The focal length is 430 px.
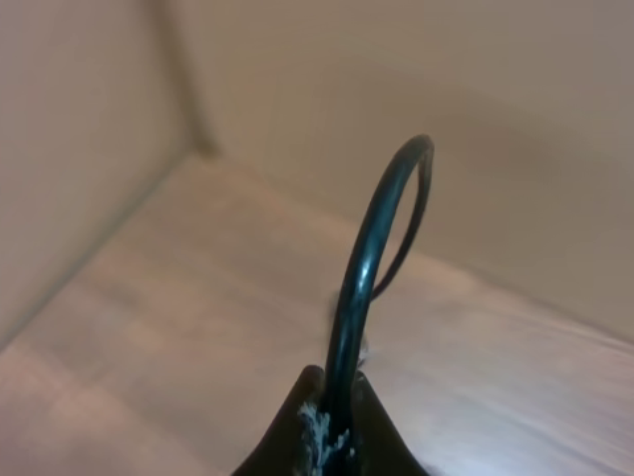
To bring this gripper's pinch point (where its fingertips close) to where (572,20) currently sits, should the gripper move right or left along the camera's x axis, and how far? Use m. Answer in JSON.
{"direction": "right", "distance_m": 0.184}

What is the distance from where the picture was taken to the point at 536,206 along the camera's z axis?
18.04 inches

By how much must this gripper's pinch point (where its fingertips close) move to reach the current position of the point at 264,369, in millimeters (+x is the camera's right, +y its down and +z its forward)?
(-69, 132, 449)

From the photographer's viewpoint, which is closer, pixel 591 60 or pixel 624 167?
pixel 591 60

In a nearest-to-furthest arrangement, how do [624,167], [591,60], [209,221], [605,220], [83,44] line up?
1. [591,60]
2. [624,167]
3. [605,220]
4. [83,44]
5. [209,221]

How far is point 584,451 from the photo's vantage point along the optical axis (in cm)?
48.0

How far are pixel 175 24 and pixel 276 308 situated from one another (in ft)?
1.267

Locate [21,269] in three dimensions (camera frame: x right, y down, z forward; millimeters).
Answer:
(-371, 39, 557)

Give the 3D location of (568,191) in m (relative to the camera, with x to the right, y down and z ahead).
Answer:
(0.256, -0.048, 0.420)

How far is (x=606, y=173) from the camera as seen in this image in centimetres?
38.4

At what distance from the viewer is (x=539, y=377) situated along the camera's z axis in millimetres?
527

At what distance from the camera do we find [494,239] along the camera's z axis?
53.3 cm

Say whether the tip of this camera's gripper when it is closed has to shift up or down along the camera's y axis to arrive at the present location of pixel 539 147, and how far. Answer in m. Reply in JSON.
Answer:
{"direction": "up", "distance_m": 0.121}

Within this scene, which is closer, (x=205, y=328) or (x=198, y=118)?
(x=205, y=328)

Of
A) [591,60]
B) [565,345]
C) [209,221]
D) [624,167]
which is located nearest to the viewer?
[591,60]

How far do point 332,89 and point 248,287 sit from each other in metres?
0.288

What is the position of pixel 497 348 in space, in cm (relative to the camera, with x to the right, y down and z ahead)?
(23.7, 14.5, 54.8)

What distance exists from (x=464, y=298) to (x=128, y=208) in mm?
520

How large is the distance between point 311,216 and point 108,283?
0.302 m

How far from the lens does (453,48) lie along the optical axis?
0.370m

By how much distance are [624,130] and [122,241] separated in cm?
63.4

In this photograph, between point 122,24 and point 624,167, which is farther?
point 122,24

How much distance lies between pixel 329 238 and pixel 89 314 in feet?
1.130

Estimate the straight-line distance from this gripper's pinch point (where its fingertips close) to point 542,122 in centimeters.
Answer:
37.4

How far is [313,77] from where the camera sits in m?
0.487

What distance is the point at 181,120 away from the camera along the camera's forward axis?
0.702 meters

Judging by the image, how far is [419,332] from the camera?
563 millimetres
